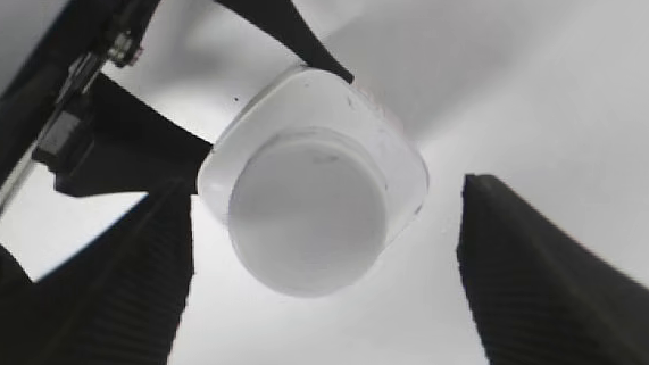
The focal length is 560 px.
(1) Where is the cap left-right relative to the gripper fingers, and how far? In mm, please.
Solution: 5 to the left
(2) How far is the cap beyond where the jaws currently end, along the gripper axis? In mm, please.
Solution: 13
